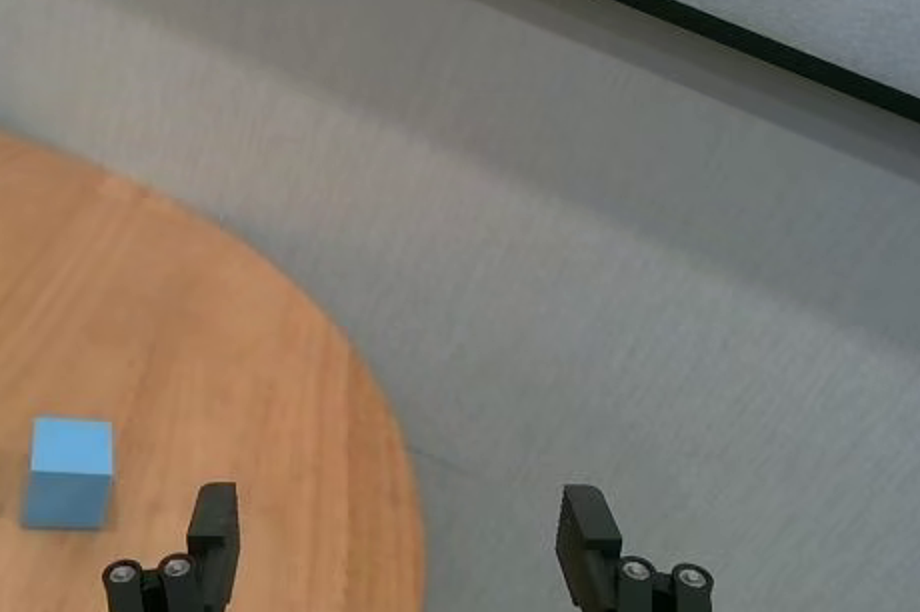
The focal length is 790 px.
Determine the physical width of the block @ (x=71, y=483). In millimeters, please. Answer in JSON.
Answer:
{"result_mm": 29}
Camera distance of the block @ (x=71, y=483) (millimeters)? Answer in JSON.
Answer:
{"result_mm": 295}
